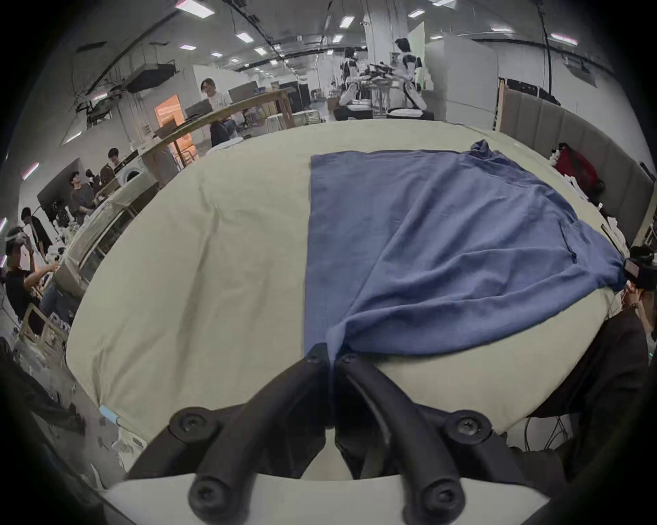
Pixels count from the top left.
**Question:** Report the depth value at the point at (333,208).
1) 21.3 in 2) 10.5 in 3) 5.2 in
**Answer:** 2)

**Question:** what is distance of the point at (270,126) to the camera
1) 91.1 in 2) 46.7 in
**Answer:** 1)

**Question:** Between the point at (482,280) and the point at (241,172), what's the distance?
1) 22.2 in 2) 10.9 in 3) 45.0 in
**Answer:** 1)

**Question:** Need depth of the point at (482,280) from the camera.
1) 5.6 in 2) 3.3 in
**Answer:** 1)

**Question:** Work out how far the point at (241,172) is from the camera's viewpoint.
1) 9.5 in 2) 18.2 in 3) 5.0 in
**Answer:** 2)

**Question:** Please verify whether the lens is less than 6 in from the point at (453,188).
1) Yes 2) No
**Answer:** 2)

